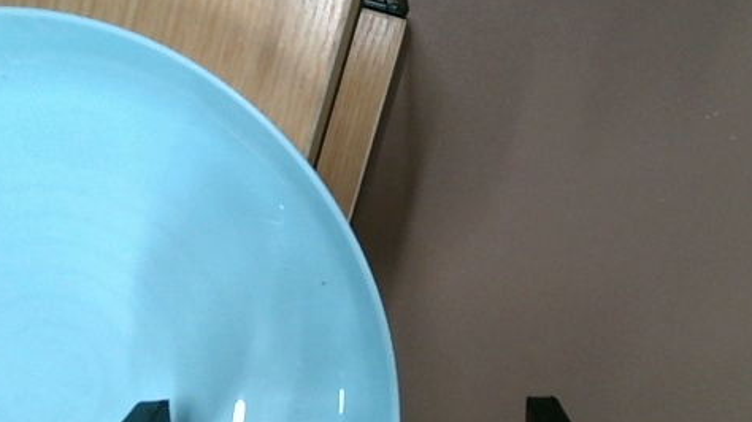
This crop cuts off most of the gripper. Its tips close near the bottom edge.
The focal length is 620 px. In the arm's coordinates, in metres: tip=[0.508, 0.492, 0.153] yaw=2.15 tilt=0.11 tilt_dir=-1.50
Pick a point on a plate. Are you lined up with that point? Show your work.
Plate: at (102, 281)
Where the gripper would land: (349, 410)
Offset right in the image ≈ -0.058 m
Offset up in the image ≈ 0.038 m
Image right, in the arm's axes = (cos(yaw), sin(yaw)) = (cos(2.15), sin(2.15)) = (-0.547, 0.837)
Image up, in the arm's axes = (-sin(yaw), cos(yaw)) = (-0.837, -0.547)
Move = offset right × image right + offset up × image up = -0.058 × (-0.547, 0.837) + 0.038 × (-0.837, -0.547) = (0.000, -0.069) m
Target = tip + move = (0.508, 0.492) + (0.000, -0.069) = (0.508, 0.423) m
Length of the move = √(0.000² + (-0.069)²) = 0.069 m
Lined up (within 0.02 m)? 0.069 ≥ 0.02, so no
